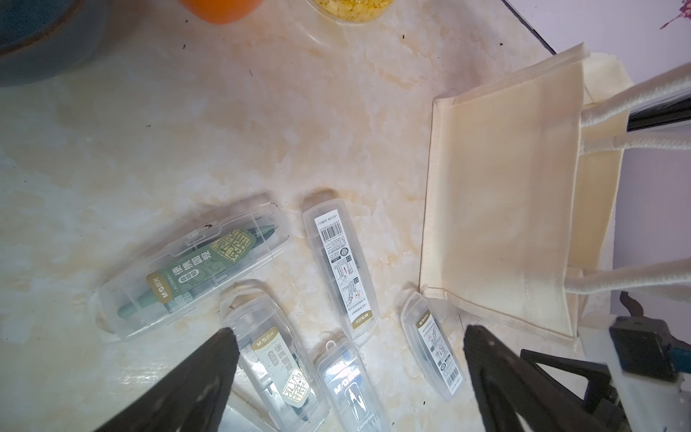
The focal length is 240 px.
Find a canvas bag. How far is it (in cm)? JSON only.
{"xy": [531, 138], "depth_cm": 22.3}
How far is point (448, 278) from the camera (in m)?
0.292
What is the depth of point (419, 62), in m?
0.304
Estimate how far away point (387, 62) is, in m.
0.281
